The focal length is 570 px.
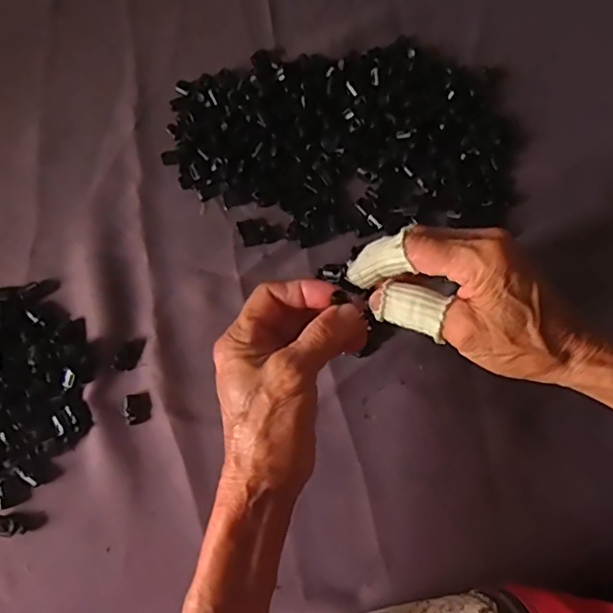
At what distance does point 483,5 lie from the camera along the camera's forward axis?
0.497 metres

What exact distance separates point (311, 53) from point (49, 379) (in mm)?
333

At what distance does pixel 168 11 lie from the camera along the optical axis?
49.7 cm

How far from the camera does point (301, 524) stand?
37.8cm

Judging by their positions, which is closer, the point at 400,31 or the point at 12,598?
the point at 12,598

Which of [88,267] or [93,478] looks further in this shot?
[88,267]

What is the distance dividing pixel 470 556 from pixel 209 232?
297mm

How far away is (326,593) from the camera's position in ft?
1.204

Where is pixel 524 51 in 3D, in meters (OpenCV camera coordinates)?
(0.187, -0.219, 0.490)

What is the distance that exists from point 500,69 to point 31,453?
0.472 metres

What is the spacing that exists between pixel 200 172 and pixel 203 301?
10.3cm

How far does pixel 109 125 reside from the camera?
1.529ft

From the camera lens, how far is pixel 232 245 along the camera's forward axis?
17.25 inches

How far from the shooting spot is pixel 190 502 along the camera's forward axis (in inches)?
15.11

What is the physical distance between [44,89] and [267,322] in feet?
1.032

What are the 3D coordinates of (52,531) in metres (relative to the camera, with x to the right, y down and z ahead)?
(-0.169, 0.150, 0.380)

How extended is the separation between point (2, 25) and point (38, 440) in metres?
0.357

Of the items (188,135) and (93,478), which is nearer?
(93,478)

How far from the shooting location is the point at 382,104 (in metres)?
0.450

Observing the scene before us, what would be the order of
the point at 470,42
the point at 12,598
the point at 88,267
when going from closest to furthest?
the point at 12,598, the point at 88,267, the point at 470,42

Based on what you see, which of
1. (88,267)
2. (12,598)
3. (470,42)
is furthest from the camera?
(470,42)

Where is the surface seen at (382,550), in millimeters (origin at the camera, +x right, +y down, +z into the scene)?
(50, 160, 375)

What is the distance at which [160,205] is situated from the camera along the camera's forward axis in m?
0.446
